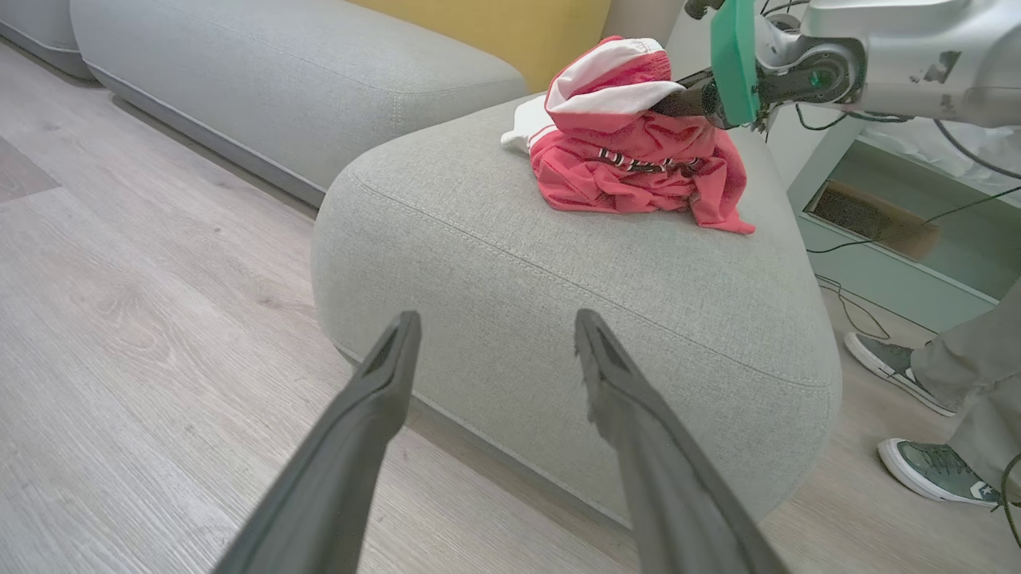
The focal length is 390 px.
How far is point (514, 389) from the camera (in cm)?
38.3
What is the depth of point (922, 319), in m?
1.206
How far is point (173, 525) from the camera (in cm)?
40.4
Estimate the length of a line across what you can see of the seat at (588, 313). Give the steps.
Physical span ≈ 54.7 cm
Endpoints: (312, 273), (836, 350)
Apparent span = sqrt((836 - 312)^2 + (350 - 273)^2) = 530 px
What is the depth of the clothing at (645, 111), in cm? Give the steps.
Physical span ≈ 15.3 cm
Endpoints: (632, 213), (655, 41)
Apparent span = sqrt((655 - 632)^2 + (213 - 41)^2) = 174 px
Distance from the camera = focal length * physical span / apparent span = 390 * 15.3 / 174 = 34.3 cm
